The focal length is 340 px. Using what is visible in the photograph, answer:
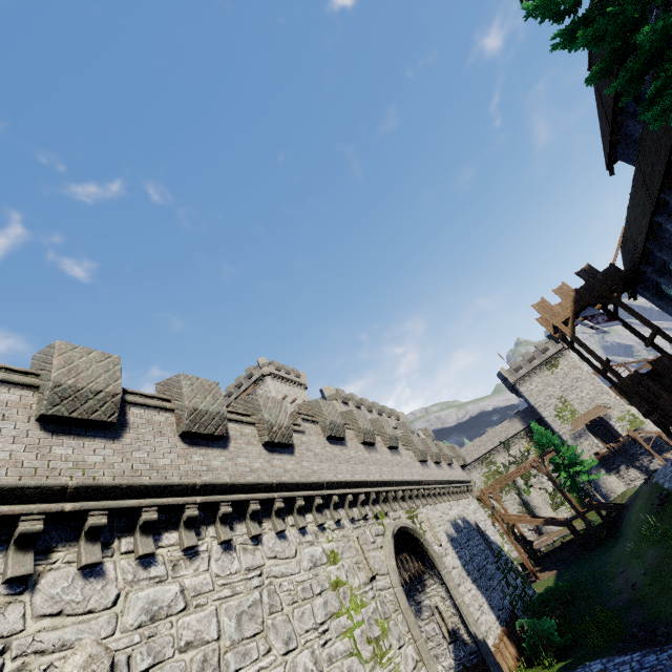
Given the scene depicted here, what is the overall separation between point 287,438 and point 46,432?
682 cm

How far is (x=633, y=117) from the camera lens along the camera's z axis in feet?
67.4

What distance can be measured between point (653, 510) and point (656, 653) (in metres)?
12.7

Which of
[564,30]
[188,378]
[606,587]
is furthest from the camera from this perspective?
[606,587]

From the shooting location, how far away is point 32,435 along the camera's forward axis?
626 cm

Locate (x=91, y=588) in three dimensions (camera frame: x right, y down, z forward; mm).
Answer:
(-4271, 4418, 5879)

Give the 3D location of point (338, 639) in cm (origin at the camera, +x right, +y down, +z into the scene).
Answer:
(7, 815, 901)

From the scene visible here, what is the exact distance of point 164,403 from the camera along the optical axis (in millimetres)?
9086

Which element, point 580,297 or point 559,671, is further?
point 580,297

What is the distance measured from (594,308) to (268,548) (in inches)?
1212

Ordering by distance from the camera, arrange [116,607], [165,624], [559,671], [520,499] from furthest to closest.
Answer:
[520,499] > [559,671] > [165,624] > [116,607]

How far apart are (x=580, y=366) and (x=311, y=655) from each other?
59.5 m

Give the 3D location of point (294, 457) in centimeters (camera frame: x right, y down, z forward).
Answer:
(-148, 433, 1200)

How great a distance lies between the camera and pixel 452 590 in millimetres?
15164

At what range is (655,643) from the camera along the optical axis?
1095cm

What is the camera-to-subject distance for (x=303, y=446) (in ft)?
42.3

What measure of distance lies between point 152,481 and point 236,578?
3.12m

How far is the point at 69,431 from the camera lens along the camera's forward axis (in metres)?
6.82

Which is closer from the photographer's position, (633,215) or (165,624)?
(165,624)

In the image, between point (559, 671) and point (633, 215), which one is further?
point (633, 215)

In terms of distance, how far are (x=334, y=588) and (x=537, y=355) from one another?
57547 mm

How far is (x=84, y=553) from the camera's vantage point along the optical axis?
5.98m

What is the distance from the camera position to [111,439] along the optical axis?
7363 millimetres
